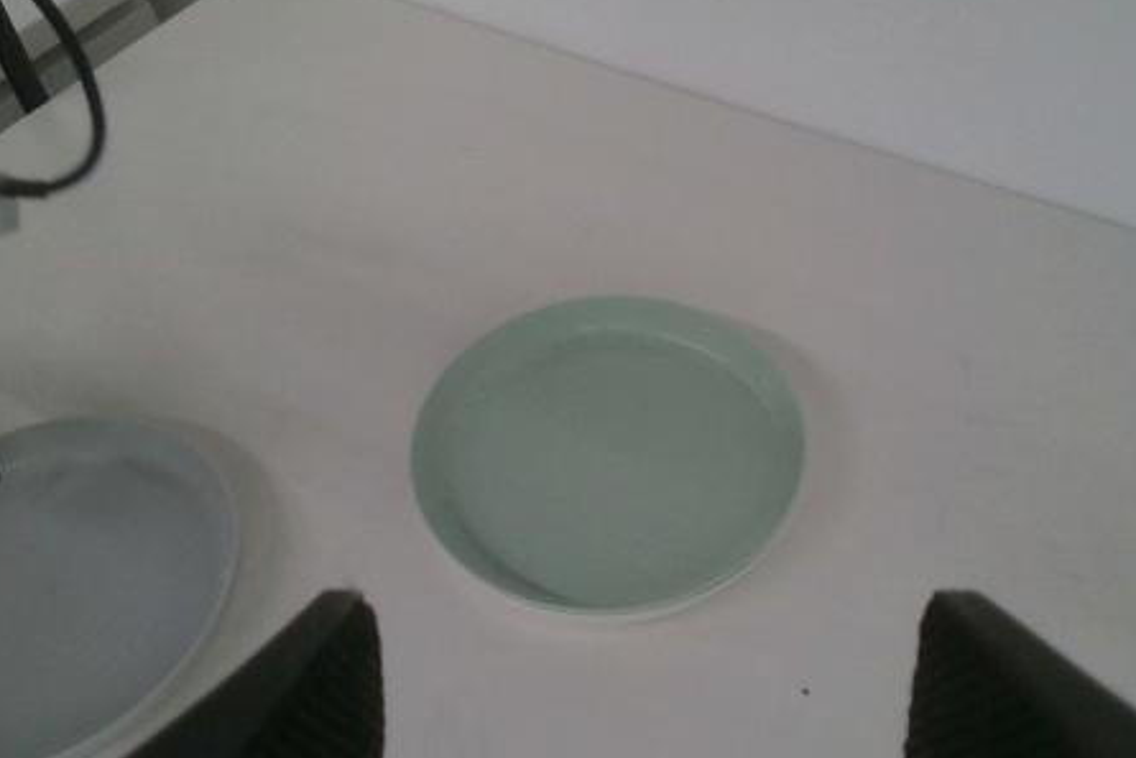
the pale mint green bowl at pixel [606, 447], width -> 18.3 cm
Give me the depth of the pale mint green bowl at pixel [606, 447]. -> 55.4 cm
